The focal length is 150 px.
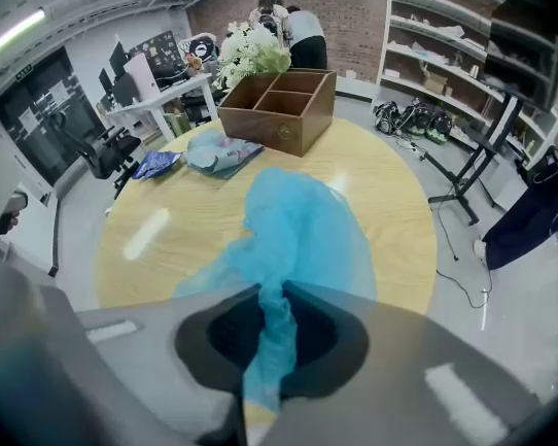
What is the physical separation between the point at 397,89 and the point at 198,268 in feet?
11.25

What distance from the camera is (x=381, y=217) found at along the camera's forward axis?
0.18 m

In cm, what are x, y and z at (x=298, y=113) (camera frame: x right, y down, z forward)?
(3.5, -19.2, 23.4)

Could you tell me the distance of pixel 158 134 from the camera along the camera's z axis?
145.3 cm

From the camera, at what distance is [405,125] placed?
1380 mm

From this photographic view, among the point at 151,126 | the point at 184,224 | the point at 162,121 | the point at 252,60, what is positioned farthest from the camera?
the point at 151,126

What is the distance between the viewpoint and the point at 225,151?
0.27m

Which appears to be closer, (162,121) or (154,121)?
(162,121)

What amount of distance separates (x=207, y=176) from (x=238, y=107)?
0.19 m

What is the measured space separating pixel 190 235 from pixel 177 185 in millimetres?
119

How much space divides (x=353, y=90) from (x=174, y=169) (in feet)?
11.07

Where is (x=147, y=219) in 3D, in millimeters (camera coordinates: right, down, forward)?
(-218, 1, 213)

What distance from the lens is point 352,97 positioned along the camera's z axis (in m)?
2.21

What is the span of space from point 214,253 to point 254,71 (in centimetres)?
36.2

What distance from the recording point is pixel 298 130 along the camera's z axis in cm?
21.0

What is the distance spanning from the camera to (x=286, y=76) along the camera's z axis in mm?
223

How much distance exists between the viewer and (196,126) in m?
1.87

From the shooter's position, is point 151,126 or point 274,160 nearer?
point 274,160

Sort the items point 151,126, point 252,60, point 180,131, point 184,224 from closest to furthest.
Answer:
point 184,224 < point 252,60 < point 151,126 < point 180,131

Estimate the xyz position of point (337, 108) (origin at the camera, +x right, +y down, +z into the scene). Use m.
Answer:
(0.919, -1.738, 1.936)

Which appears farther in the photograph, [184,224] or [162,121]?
[162,121]

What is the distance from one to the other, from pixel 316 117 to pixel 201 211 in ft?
0.80

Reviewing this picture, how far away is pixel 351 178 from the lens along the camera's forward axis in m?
0.22
